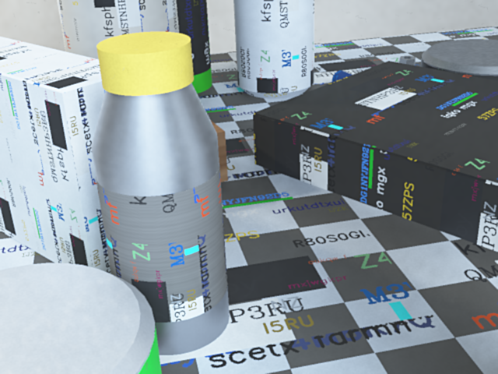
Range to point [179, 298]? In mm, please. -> 227
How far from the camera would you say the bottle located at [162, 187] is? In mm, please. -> 208
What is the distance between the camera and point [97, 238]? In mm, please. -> 271
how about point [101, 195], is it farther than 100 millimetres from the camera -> yes
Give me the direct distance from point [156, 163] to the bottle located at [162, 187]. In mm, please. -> 9
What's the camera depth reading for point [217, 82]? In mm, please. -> 540
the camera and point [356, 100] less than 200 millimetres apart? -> no
